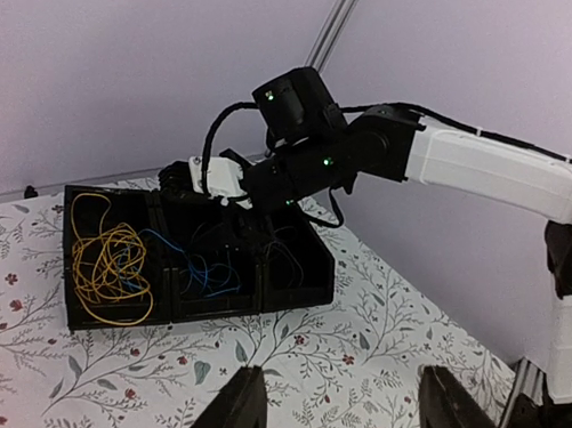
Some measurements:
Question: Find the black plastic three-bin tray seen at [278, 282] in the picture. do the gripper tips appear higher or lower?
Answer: lower

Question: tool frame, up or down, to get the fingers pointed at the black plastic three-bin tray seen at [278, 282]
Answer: down

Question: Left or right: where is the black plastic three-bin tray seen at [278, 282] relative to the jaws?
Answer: left

